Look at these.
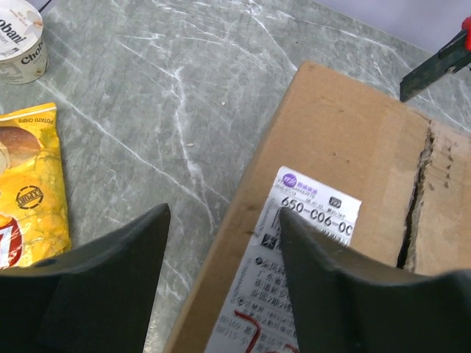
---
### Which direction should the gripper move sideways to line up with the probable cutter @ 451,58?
right

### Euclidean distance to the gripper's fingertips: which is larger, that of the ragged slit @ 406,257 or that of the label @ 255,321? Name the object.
the ragged slit

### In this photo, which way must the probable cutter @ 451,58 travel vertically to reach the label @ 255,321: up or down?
down

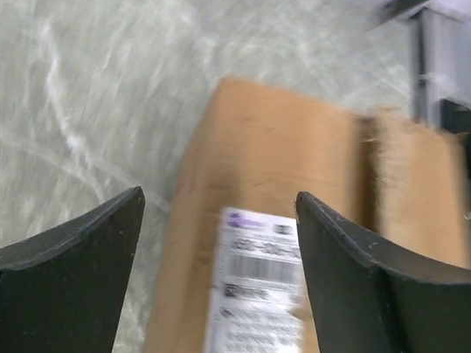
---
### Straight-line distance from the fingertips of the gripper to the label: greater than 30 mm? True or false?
true

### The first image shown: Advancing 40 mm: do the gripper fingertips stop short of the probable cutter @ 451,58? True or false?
true

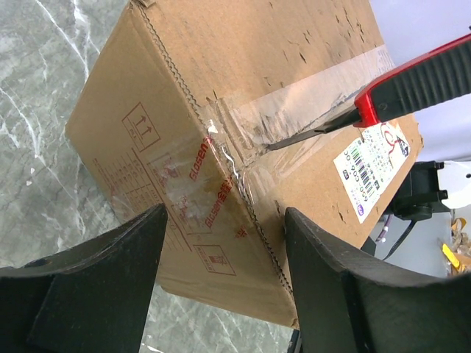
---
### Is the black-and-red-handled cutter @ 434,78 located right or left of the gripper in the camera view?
right

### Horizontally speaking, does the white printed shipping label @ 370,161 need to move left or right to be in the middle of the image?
left

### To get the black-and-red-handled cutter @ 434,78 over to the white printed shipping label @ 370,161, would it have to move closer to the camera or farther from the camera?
farther

